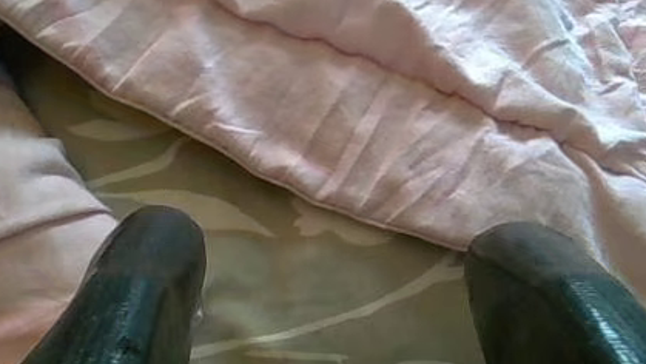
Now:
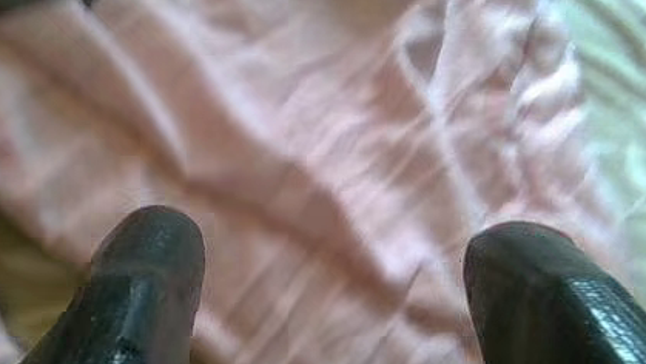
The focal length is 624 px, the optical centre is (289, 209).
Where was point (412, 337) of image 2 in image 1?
[507, 140]
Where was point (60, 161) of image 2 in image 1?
[114, 12]
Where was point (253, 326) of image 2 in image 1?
[336, 153]
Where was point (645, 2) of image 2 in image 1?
out of view
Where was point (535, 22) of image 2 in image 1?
out of view
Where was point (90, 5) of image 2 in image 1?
out of view
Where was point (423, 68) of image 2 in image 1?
out of view
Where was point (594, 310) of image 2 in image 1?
on the gripper
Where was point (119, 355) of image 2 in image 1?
on the gripper
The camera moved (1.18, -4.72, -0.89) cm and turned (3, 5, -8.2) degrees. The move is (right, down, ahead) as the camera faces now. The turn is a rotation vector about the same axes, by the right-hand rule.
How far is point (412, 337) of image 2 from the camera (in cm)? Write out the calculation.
Match in image 1: (507, 140)
Lens distortion: small
Without the rotation = (507, 140) rotated by (-3, -5, 8.2) degrees = (452, 201)
Parallax in y = 201 - 337 = -136 px
Pixels from centre = 201 - 209 = -8 px
Depth = (focal length * move down - pixels from centre * move ahead) / parallax = (624 * (-4.72) - (-8) * (-0.89)) / (-136) = (-2945.28 - 7.12) / (-136) = -2952.4 / (-136) = 21.7 cm
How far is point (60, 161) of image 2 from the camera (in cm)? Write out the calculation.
Match in image 1: (114, 12)
Lens distortion: small
Without the rotation = (114, 12) rotated by (-3, -5, 8.2) degrees = (86, 16)
Parallax in y = 16 - 161 = -145 px
Pixels from centre = 16 - 209 = -193 px
Depth = (focal length * move down - pixels from centre * move ahead) / parallax = (624 * (-4.72) - (-193) * (-0.89)) / (-145) = (-2945.28 - 171.77) / (-145) = -3117.05 / (-145) = 21.5 cm
